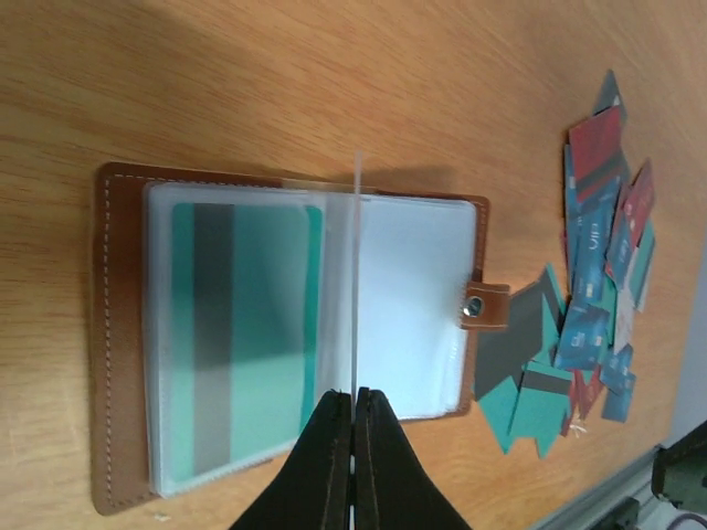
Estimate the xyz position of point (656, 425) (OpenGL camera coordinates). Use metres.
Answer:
(0.410, -0.219, -0.572)

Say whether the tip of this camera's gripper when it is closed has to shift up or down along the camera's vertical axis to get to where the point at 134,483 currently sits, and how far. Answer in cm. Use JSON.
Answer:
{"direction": "down", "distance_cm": 3.6}

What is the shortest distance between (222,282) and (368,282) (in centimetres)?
5.8

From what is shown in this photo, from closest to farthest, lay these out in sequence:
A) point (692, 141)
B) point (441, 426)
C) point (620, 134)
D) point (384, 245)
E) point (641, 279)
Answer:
point (384, 245) < point (441, 426) < point (620, 134) < point (641, 279) < point (692, 141)

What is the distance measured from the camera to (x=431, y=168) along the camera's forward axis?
208 millimetres

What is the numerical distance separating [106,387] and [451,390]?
5.39 inches

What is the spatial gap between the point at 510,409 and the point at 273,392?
0.204 meters

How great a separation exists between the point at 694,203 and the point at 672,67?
0.214m

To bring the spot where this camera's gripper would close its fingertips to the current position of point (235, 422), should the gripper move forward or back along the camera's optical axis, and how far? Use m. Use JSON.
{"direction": "forward", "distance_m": 0.045}

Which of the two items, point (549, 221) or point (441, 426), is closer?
point (441, 426)

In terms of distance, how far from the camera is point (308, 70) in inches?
6.18

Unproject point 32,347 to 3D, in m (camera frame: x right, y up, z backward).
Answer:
(-0.084, -0.023, -0.113)

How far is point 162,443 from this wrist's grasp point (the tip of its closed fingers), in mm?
67

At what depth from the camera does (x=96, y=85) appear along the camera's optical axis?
11.5 centimetres

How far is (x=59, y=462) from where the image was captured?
12.0 centimetres

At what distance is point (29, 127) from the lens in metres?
0.107

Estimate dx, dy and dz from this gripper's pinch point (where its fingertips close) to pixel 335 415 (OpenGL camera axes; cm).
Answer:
(-0.3, 0.5, 1.5)

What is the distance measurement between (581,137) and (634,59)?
12.4 centimetres

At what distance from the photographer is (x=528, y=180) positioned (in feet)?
0.887

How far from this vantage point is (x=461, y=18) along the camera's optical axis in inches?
8.22

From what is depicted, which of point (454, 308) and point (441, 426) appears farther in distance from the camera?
point (441, 426)

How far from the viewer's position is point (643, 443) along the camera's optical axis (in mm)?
541

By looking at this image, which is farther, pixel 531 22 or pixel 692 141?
pixel 692 141

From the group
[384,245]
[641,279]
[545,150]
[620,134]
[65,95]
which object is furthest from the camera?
[641,279]

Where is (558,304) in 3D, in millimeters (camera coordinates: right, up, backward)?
(156, -32, -321)

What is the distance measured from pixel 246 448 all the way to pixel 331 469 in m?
0.095

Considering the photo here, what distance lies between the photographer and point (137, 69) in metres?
0.121
